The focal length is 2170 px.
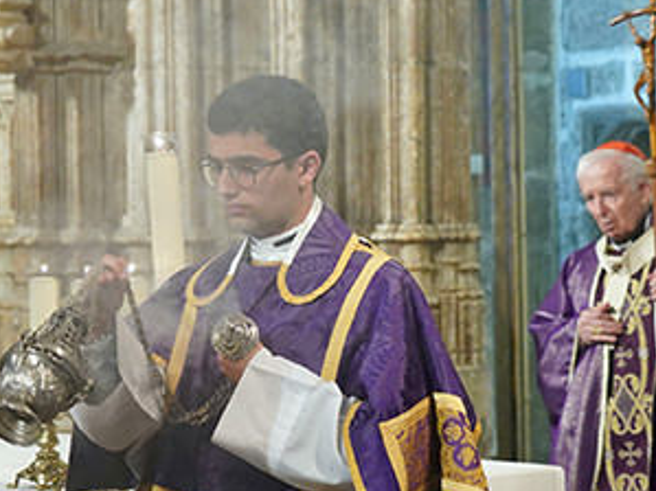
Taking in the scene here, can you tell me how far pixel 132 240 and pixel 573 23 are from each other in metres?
2.89

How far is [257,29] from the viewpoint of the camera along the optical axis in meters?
7.45

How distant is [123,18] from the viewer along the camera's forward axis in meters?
8.17

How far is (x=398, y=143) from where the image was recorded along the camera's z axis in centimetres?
745

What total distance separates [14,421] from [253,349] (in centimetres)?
43

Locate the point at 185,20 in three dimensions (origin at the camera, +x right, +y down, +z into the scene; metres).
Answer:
(-0.48, -0.76, 7.36)

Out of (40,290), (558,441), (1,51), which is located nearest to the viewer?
(40,290)

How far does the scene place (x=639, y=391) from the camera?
254 inches

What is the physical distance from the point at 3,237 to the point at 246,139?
16.1 ft

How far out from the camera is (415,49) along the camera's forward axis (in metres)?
7.38

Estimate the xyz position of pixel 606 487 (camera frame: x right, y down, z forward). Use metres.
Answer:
(0.83, 0.73, 6.51)

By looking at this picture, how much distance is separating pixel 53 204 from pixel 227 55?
1.08 meters

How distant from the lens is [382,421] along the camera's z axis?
318 centimetres

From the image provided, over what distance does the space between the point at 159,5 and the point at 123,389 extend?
4310 millimetres

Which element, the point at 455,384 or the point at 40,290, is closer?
the point at 455,384

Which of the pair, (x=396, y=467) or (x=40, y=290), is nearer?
(x=396, y=467)

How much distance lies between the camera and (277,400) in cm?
314

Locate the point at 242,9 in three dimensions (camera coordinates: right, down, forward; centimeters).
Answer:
(-29, -81, 748)

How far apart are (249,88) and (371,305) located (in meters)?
0.38

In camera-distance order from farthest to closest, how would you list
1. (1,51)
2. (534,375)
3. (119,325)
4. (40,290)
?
(534,375)
(1,51)
(40,290)
(119,325)

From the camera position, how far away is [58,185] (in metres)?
8.06

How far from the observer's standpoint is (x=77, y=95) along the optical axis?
8.10 m

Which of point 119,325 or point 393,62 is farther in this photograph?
point 393,62
